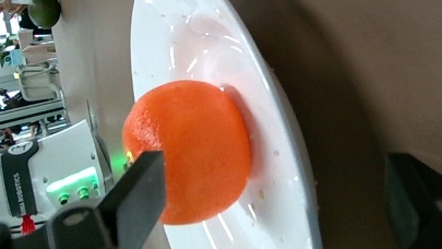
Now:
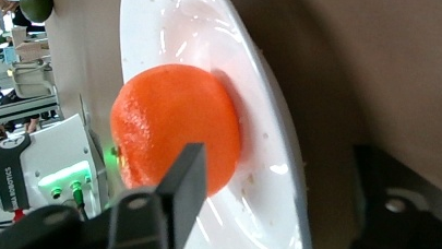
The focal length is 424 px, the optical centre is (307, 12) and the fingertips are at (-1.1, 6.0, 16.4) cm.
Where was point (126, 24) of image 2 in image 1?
[136, 38]
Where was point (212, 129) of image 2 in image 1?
[223, 146]
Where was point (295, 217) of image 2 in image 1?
[308, 235]
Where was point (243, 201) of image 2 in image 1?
[254, 216]
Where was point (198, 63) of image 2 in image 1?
[208, 79]
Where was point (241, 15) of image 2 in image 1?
[253, 35]
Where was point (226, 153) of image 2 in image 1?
[236, 169]
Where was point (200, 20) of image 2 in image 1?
[211, 37]
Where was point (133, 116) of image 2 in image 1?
[146, 133]
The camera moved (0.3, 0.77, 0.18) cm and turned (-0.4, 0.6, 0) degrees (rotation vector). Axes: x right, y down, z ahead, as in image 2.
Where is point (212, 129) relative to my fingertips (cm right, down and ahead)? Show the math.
Match in image 1: (223, 146)
Lens distortion: small
With the camera's turn undone = (223, 146) rotated by (0.4, -0.6, 0) degrees = (219, 143)
Shift in y = 143 - 129 = 14 px
Pixels from centre = 143 - 12 = 131 px
Depth = (focal length * move down - pixels from centre * move ahead) / shift = (424 * 0.77 - 131 * 0.18) / 14 = (326.48 - 23.58) / 14 = 302.9 / 14 = 21.6 cm
Right of the camera = (x - centre x) * depth / focal length = (212 - 307) * 21.6 / 424 = -4.8 cm
Down from the camera = (y - centre y) * depth / focal length = (129 - 12) * 21.6 / 424 = 6.0 cm
From the fingertips = (right, down, depth) - fingertips = (-4.8, 6.0, 21.6) - (-1.1, 6.0, 16.4) = (-3.7, 0.0, 5.2) cm
Between the fingers? no
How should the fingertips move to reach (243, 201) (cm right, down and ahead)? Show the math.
Match in image 1: (254, 216)
Lens distortion: small
With the camera's turn undone = (254, 216) rotated by (0.4, -0.6, 0) degrees = (250, 213)
Shift in y = 213 - 201 = 12 px
Pixels from centre = 213 - 12 = 201 px
Depth = (focal length * move down - pixels from centre * move ahead) / shift = (424 * 0.77 - 201 * 0.18) / 12 = (326.48 - 36.18) / 12 = 290.3 / 12 = 24.2 cm
Right of the camera = (x - centre x) * depth / focal length = (243 - 307) * 24.2 / 424 = -3.7 cm
Down from the camera = (y - centre y) * depth / focal length = (201 - 12) * 24.2 / 424 = 10.8 cm
From the fingertips = (right, down, depth) - fingertips = (-3.7, 10.8, 24.2) - (-1.1, 6.0, 16.4) = (-2.6, 4.8, 7.8) cm
Between the fingers? no
